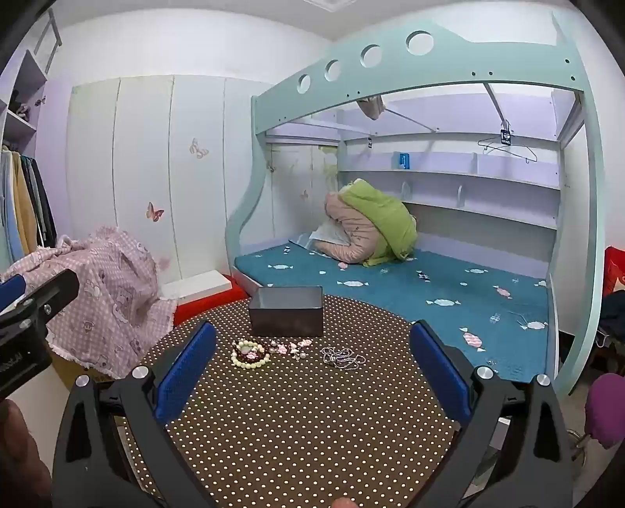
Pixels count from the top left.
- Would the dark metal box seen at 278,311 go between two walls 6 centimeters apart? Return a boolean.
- False
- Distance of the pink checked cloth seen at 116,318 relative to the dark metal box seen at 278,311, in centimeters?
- 71.5 centimeters.
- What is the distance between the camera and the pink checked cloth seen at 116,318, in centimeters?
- 65.5 centimeters.
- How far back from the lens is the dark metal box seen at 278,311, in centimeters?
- 44.1 centimeters.
